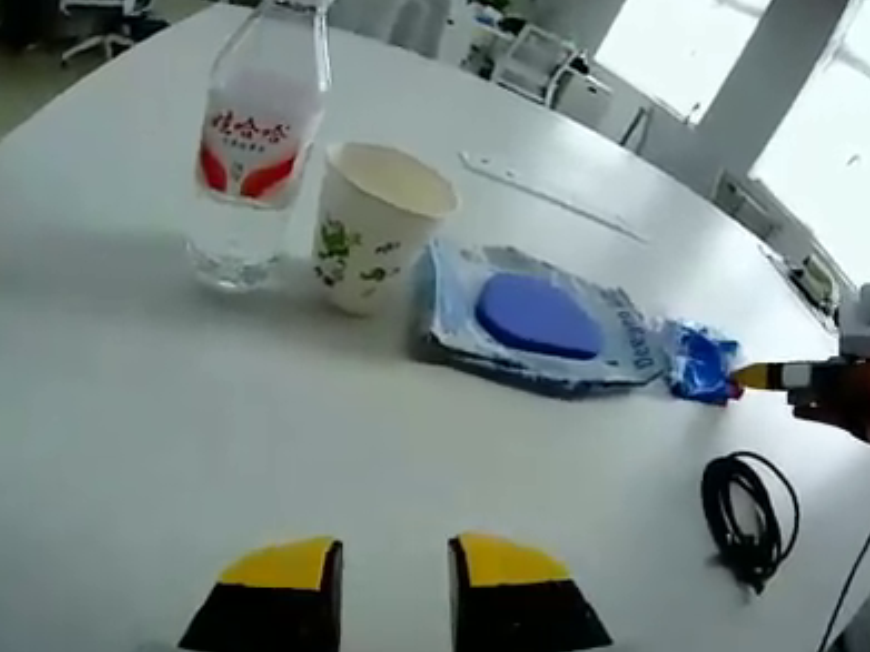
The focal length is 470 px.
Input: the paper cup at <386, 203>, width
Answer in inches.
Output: 2.3 in
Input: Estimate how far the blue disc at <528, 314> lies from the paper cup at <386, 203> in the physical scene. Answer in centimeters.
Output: 14.6 cm
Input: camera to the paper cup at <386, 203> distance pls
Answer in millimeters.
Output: 211 mm
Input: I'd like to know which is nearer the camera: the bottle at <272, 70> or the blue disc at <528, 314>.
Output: The bottle
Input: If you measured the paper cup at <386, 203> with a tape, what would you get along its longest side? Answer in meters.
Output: 0.085 m
